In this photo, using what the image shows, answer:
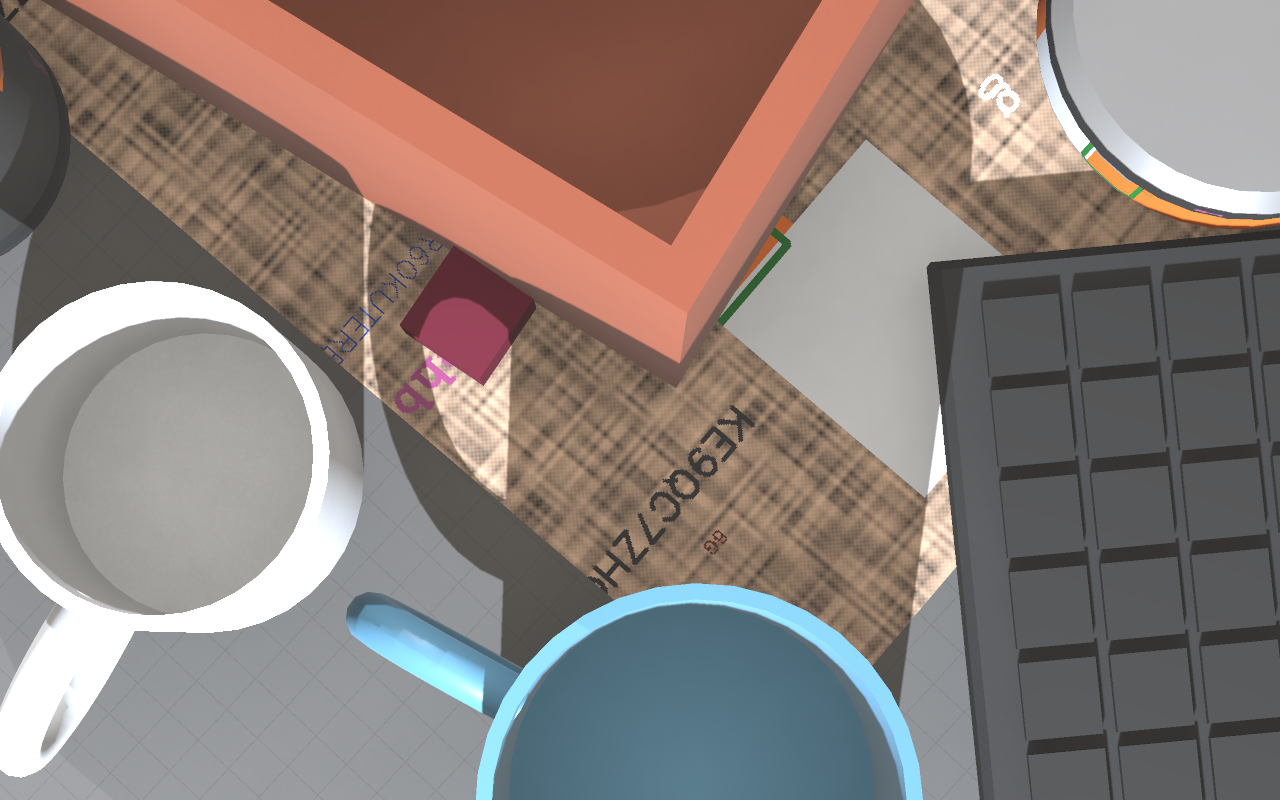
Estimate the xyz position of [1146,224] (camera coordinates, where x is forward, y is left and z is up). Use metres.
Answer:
(0.744, -0.108, 0.038)

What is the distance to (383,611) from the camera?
0.664 m

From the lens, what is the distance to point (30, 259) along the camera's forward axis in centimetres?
74.3

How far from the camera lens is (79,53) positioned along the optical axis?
74.6cm

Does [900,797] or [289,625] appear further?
[289,625]

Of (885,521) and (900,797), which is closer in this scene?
(900,797)

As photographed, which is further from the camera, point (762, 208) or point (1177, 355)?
point (1177, 355)

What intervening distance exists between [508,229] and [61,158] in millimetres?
157

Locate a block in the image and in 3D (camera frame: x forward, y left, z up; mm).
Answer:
(468, 315), at (722, 36, 18)

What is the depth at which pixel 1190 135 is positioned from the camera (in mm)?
710

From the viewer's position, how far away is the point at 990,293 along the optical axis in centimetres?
72.9

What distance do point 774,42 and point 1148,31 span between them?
0.082 meters

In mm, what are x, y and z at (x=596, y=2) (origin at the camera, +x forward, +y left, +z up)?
(744, 9, 85)

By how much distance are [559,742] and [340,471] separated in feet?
0.284

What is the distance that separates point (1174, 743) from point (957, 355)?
0.302 feet

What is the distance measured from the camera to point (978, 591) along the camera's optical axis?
72.4 cm

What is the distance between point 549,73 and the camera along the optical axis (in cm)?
74.3

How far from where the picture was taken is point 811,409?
741mm
